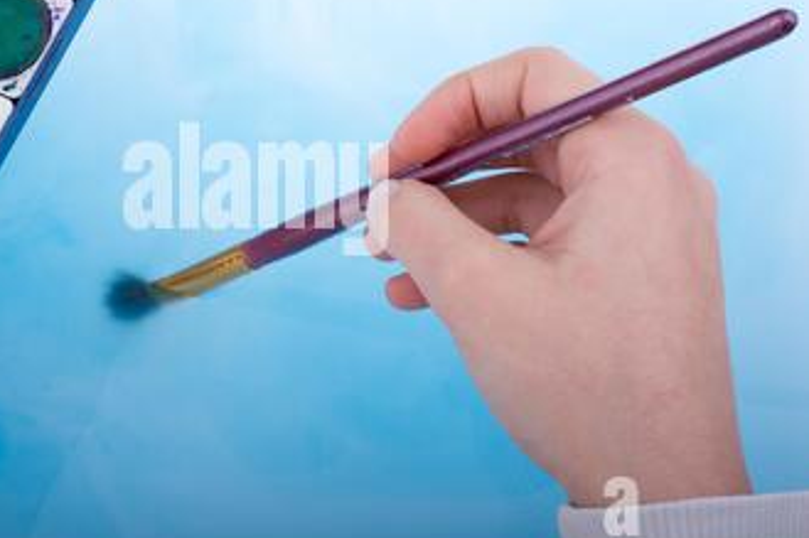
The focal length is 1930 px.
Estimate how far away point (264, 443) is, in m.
0.473
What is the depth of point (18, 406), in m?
0.472
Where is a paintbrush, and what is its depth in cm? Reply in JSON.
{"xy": [448, 168], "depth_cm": 43.2}
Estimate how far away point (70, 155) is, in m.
0.478
